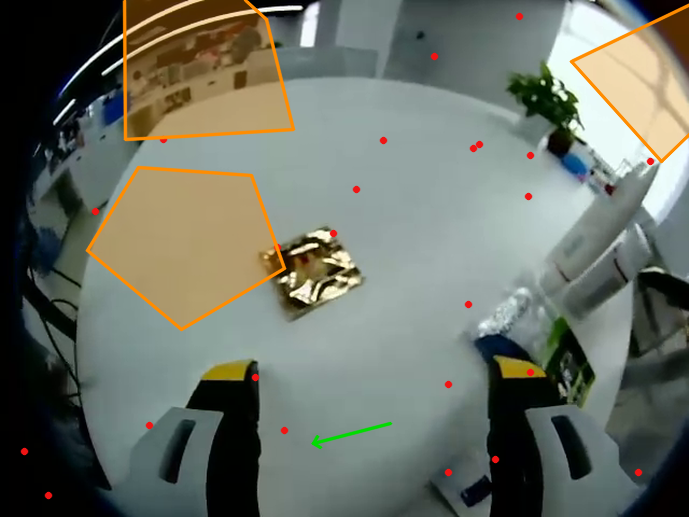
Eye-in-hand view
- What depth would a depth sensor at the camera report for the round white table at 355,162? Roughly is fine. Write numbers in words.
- Ten inches.
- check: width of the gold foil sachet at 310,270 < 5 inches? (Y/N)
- Y.
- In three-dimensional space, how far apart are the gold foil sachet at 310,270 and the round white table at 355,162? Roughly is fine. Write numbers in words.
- Six inches.
